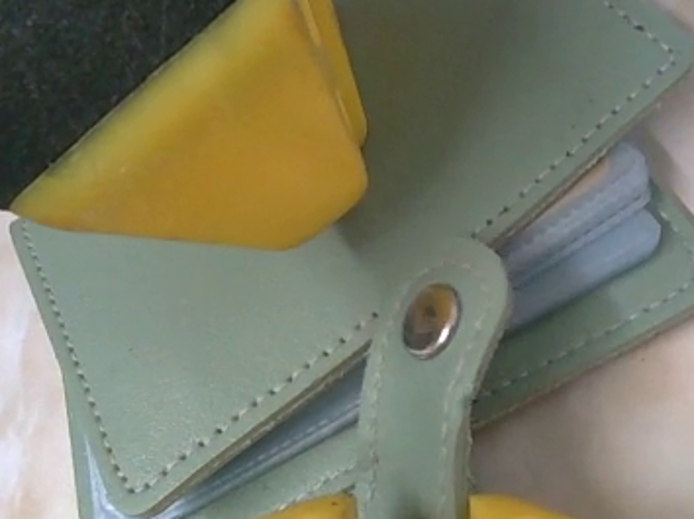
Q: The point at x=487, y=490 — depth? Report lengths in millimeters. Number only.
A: 107
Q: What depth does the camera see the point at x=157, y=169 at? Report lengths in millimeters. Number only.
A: 79
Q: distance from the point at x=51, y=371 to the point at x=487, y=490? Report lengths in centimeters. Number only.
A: 8.7
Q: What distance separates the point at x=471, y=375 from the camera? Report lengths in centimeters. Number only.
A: 9.3
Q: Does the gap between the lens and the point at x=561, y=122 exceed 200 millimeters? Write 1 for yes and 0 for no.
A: 0
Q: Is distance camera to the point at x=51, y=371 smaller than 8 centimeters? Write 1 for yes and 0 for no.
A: 0
